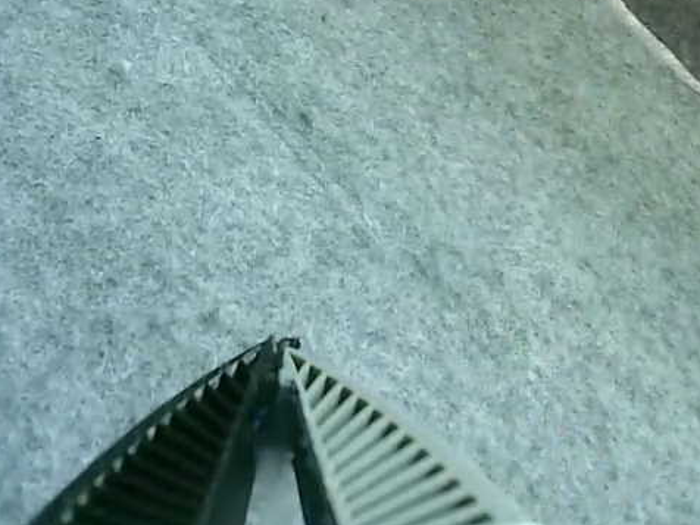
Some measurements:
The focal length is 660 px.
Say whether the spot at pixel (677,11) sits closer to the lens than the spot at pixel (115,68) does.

No.

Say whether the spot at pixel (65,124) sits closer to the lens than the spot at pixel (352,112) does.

Yes.

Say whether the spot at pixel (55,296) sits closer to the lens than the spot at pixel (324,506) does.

No.

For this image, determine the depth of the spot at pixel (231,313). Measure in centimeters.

18.3 cm.

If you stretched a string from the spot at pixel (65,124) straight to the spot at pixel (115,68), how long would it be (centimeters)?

2.7 cm.

